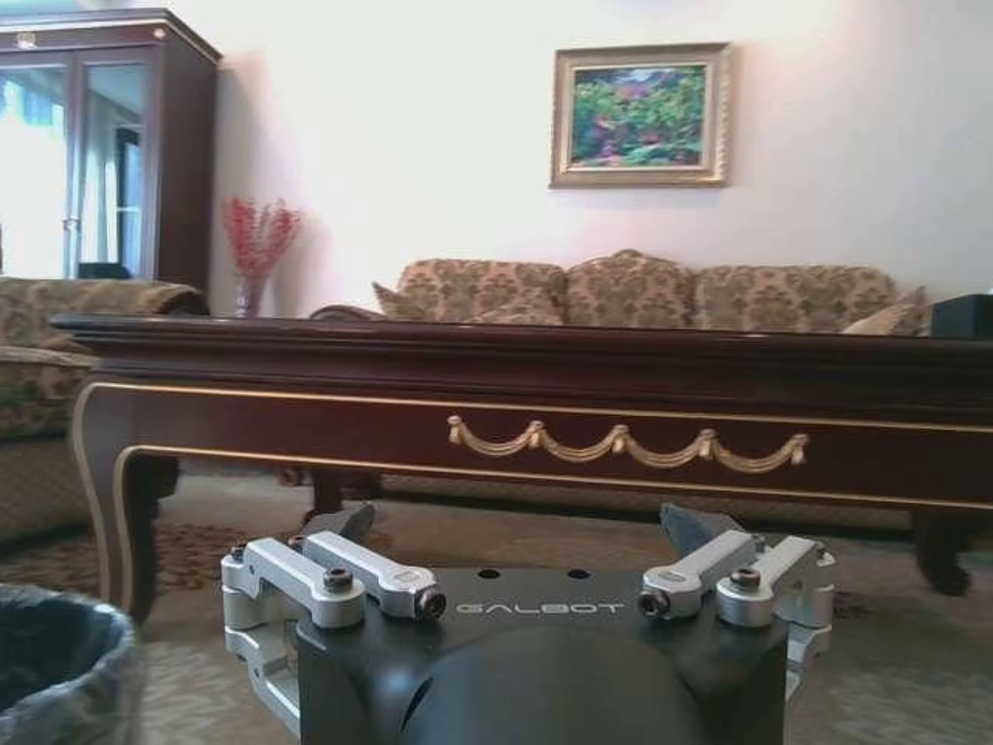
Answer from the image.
closer to camera: the cabinet or the sofa? the sofa
Quick one: is the framed painting under 200 centimetres wide? yes
depth of the framed painting
No need to be exact. Say it as you would aloud. two hundred eighty-two centimetres
